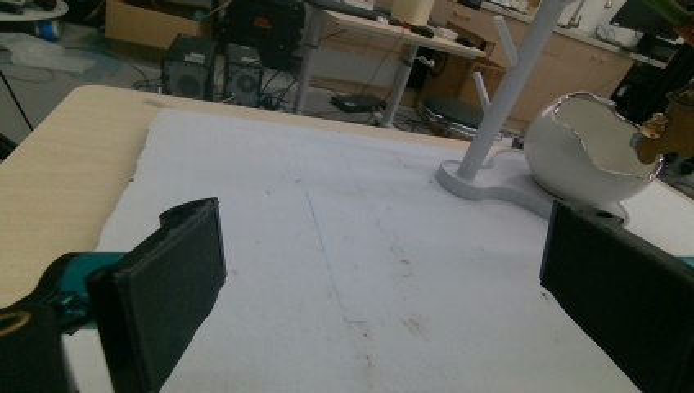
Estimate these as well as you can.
Can you estimate how wide the egg-shaped white bowl at pixel (x=586, y=167) actually is? Answer: Roughly 0.123 meters.
How far does the camera sit from the egg-shaped white bowl at pixel (x=586, y=167)? Answer: Roughly 0.356 meters.
